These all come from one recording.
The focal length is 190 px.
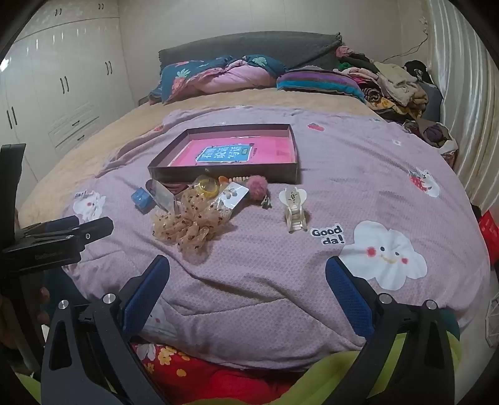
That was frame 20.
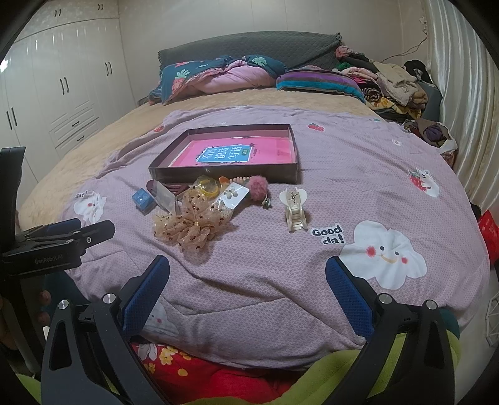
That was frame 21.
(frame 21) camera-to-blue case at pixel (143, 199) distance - 0.315 metres
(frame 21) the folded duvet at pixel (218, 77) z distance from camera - 1.188 metres
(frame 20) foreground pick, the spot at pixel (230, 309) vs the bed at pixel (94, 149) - the spot at pixel (230, 309)
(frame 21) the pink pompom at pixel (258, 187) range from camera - 0.297 metres
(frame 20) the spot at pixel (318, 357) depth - 0.174 metres
